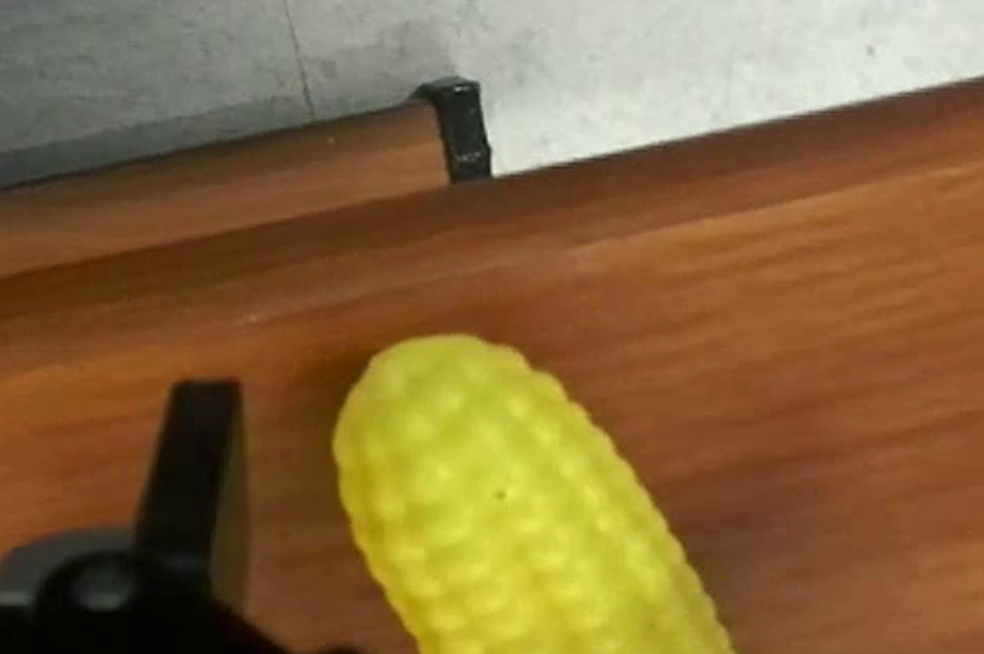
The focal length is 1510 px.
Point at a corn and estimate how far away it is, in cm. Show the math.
Location: (536, 543)
Edge pixels: (419, 653), (658, 506)
Span in pixels = sqrt((658 - 419)**2 + (653 - 506)**2) = 281 px
Physical span ~ 3.5 cm
Depth = focal length * physical span / span in pixels = 1510 * 3.5 / 281 = 18.8 cm
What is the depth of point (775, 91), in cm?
110.6
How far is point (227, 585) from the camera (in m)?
0.136
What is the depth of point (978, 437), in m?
0.218
